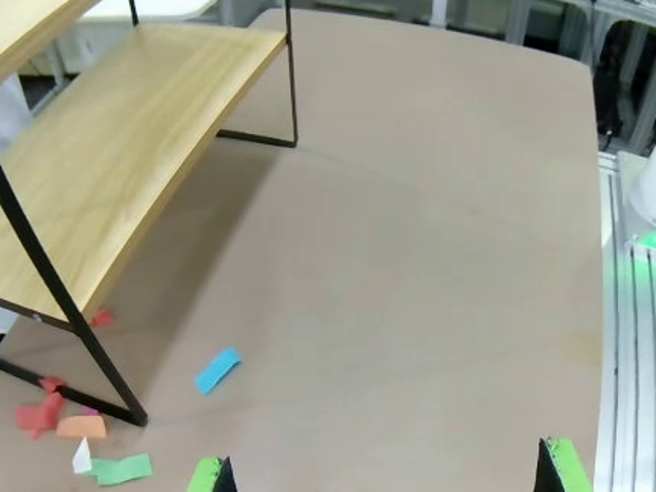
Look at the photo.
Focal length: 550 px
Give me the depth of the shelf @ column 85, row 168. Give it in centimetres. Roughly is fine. 44cm.
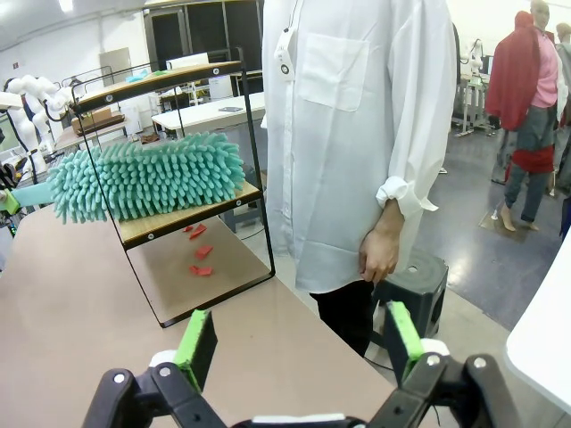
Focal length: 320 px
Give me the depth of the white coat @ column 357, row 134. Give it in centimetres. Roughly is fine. 54cm.
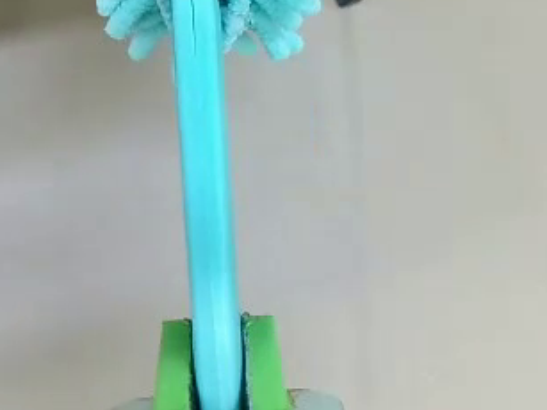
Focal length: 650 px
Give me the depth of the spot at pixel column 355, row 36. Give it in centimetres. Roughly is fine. 41cm.
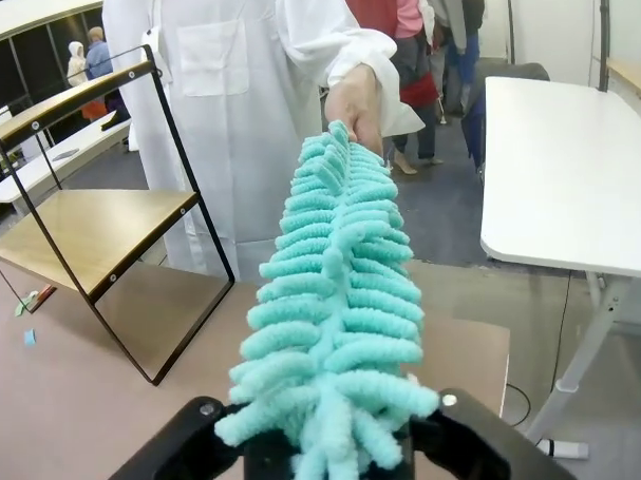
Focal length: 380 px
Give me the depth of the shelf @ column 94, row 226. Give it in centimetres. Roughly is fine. 46cm.
